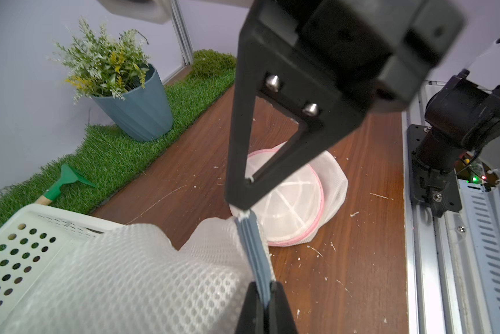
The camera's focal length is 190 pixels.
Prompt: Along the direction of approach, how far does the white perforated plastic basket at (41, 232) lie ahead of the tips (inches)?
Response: 6.6

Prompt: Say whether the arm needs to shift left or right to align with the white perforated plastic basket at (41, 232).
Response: left

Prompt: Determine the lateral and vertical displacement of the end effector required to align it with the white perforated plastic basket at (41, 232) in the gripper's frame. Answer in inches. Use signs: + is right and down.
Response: -13.5, 4.6

